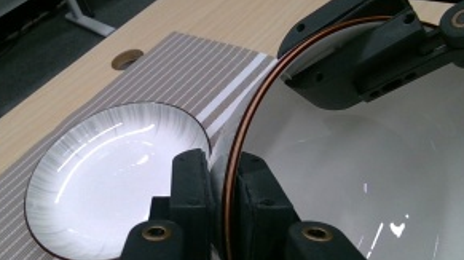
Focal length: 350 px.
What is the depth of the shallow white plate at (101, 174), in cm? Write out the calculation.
Actual size ≈ 17.9 cm
Edges: (44, 248), (167, 106)
Size in pixels = √((167 − 44)² + (248 − 106)²) = 188 px
Distance = focal length × actual size / size in pixels = 350 × 17.9 / 188 = 33.3 cm
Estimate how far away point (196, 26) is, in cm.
50.7
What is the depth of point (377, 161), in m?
0.149
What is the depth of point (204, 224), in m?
0.073
